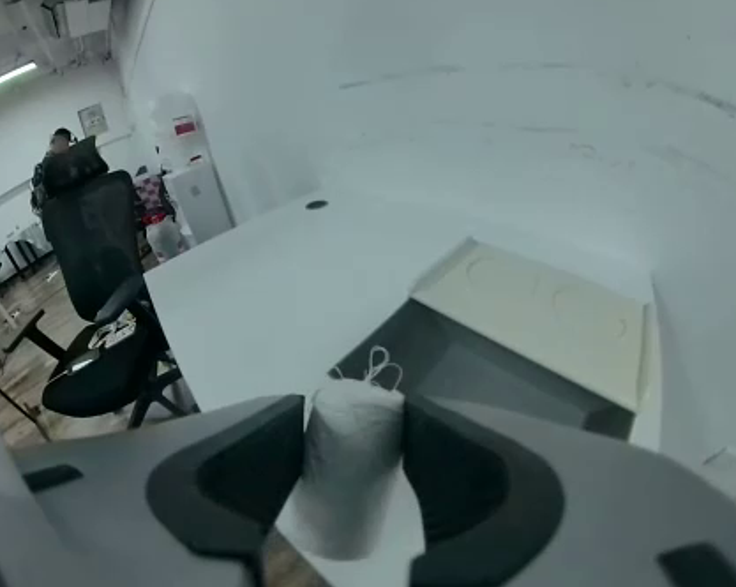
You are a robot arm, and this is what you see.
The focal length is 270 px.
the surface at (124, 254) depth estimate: 775 mm
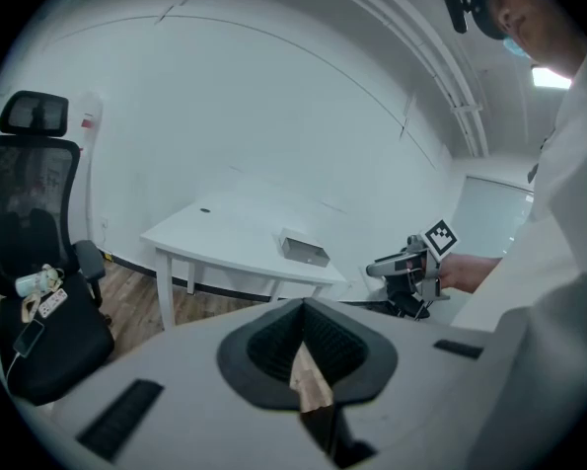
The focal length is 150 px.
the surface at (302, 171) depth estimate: 993 mm
